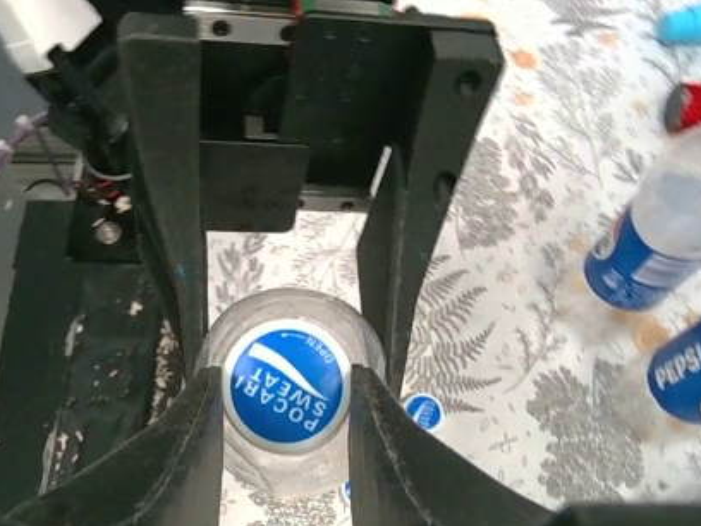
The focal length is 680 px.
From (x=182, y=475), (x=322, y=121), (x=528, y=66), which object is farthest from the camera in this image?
(x=528, y=66)

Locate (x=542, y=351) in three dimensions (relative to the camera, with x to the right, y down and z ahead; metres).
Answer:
(0.141, 0.066, 0.509)

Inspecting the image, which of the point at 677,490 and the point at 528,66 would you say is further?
the point at 528,66

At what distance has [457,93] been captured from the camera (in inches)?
7.88

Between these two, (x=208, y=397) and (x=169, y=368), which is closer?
(x=208, y=397)

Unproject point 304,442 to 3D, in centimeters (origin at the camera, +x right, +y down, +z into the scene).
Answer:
(-1.0, 3.8, 14.3)

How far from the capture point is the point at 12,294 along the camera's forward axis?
0.51 m

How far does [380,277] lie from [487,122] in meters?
0.40

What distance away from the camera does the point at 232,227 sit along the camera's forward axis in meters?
0.26

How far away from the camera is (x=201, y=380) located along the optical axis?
0.13 metres

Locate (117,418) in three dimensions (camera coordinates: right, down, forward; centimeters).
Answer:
(-17.0, 11.4, 47.7)

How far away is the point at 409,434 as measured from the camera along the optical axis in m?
0.10

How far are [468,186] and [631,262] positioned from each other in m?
0.18

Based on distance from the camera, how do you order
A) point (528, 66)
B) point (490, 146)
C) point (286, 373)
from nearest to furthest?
point (286, 373)
point (490, 146)
point (528, 66)

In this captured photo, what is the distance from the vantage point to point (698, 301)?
1.744 feet

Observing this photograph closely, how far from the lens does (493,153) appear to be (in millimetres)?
584

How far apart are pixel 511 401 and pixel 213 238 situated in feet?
0.85

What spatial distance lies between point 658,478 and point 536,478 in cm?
8.3

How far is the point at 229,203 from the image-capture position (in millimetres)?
248

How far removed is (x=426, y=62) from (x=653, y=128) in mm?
470

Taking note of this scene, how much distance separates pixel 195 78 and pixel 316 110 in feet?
0.15

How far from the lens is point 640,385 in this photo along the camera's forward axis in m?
0.44
